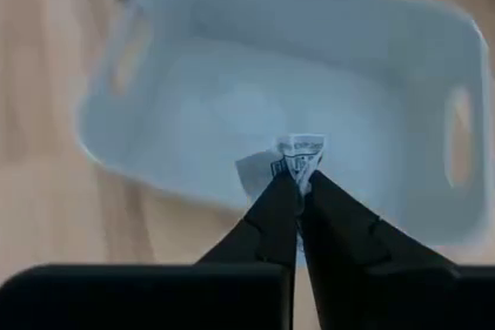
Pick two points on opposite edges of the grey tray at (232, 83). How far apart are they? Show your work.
Physical size ≈ 19.7 cm
Edge pixels: (108, 45), (489, 148)
Apparent size = √((489 - 108)² + (148 - 45)²) = 395 px
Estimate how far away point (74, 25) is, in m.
0.289
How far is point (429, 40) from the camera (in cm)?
23.5
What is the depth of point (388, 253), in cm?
6.1
